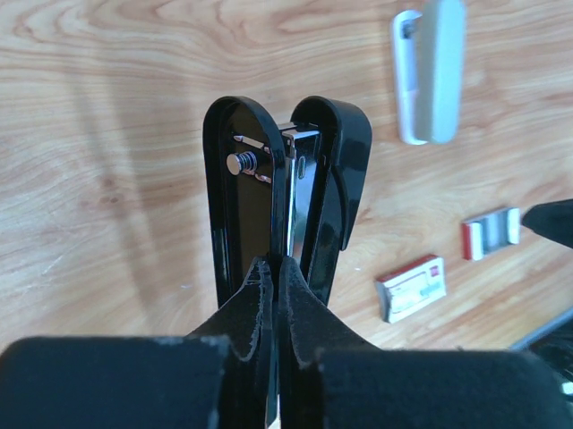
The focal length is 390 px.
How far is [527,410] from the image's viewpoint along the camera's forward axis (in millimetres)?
31

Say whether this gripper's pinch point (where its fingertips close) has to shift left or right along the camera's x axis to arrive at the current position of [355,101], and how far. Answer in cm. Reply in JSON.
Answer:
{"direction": "right", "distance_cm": 5.9}

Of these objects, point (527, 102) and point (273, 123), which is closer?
point (273, 123)

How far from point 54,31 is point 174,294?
0.570 feet

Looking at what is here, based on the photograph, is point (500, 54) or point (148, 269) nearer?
point (148, 269)

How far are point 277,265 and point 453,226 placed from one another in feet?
0.952

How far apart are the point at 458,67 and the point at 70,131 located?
271 millimetres

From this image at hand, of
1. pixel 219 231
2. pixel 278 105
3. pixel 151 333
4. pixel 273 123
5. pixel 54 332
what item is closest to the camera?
pixel 273 123

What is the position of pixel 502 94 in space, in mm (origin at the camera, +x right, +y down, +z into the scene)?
(212, -118, 381)

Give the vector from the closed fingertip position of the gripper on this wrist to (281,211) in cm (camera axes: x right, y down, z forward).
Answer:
(0.3, -2.0, -2.3)

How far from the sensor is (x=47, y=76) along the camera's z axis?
0.708 feet

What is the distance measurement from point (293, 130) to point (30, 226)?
17.5 centimetres

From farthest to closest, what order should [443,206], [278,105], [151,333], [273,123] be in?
[443,206]
[278,105]
[151,333]
[273,123]

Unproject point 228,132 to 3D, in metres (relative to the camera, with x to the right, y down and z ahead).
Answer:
(-0.020, -0.028, 0.134)

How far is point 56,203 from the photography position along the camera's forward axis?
225 millimetres

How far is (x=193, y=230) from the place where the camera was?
0.263 meters

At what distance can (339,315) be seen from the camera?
1.067 ft

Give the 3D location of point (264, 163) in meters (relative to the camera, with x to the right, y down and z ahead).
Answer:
(-0.007, -0.017, 0.125)

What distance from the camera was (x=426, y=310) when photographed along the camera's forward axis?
14.53 inches

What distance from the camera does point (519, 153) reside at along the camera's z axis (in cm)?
40.3

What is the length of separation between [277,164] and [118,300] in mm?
180

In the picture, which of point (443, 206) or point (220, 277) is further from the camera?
point (443, 206)

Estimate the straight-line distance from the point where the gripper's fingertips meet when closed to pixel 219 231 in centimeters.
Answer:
2.7

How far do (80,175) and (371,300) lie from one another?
246 millimetres

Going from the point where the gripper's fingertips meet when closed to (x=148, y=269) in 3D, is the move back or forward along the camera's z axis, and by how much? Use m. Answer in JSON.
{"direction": "forward", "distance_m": 0.103}

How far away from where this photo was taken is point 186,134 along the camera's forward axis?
25.3 cm

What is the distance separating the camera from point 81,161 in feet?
0.748
